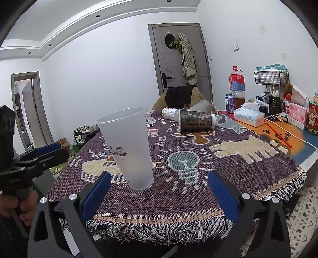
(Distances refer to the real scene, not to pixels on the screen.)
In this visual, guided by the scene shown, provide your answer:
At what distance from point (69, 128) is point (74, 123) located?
0.742 ft

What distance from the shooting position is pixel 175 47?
158.2 cm

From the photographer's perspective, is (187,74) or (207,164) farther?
(187,74)

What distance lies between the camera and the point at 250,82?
34.06 inches

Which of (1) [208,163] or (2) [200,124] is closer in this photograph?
(1) [208,163]

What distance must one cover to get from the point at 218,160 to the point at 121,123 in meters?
0.242

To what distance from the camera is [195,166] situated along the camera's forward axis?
273 millimetres

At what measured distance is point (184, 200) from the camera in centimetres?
19.1

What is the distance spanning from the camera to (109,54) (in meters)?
1.590

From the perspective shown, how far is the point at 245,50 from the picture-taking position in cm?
74.0

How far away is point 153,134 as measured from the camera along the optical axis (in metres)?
0.496

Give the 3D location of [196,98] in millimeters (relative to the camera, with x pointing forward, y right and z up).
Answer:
(1048, 344, 345)

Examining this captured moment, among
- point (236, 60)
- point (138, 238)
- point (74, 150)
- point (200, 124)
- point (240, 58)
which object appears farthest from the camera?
point (74, 150)

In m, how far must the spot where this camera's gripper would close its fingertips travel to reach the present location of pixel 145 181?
0.108

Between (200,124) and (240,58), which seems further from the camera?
(240,58)

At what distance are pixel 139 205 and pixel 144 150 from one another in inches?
3.99

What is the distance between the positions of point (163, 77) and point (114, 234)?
1.991 m

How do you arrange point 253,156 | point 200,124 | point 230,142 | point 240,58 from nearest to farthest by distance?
1. point 253,156
2. point 230,142
3. point 200,124
4. point 240,58

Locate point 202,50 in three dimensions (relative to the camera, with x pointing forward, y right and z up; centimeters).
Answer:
(159.5, 74.0, 143.6)

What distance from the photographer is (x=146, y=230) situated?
0.145 metres

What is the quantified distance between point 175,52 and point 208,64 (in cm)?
59.9

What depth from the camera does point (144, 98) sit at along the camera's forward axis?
1919 millimetres

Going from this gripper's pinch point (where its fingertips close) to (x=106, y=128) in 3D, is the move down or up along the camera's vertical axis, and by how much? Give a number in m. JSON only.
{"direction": "up", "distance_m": 0.048}

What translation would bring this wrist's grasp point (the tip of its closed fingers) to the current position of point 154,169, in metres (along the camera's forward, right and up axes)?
(0.160, -0.013, -0.045)

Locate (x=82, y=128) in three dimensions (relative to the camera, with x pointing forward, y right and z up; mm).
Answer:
(1924, -1401, 136)

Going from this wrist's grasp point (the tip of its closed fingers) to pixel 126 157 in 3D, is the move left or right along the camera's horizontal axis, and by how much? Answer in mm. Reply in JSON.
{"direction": "left", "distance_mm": 52}

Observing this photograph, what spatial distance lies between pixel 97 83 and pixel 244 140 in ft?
7.144
